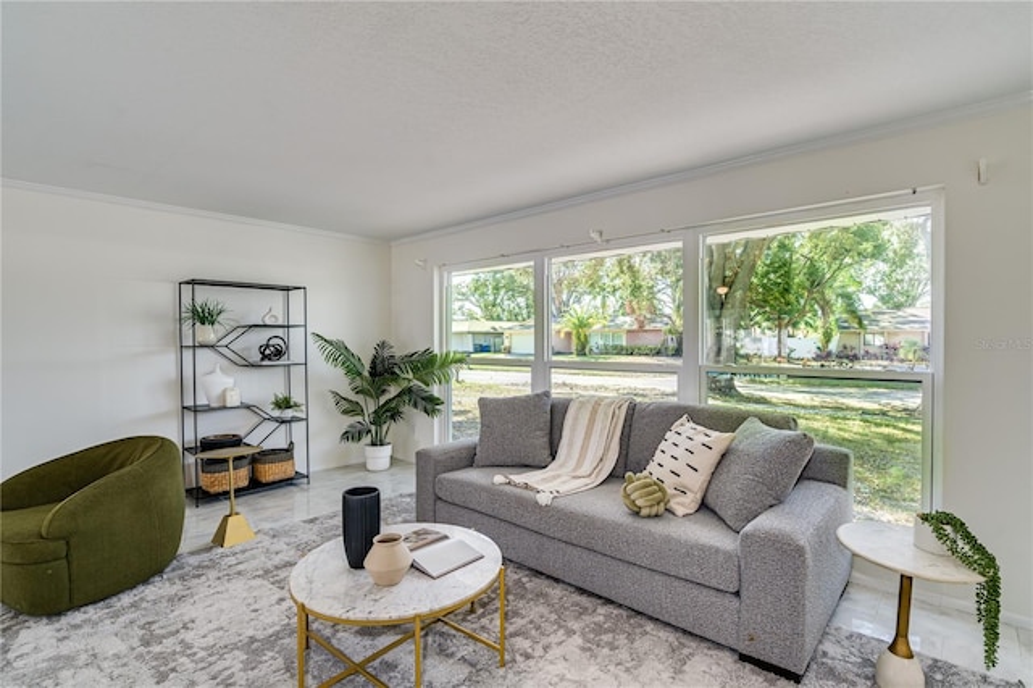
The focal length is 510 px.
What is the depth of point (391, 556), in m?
1.782
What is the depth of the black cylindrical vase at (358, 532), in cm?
192.3
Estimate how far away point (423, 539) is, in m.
2.193
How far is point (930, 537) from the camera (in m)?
1.861
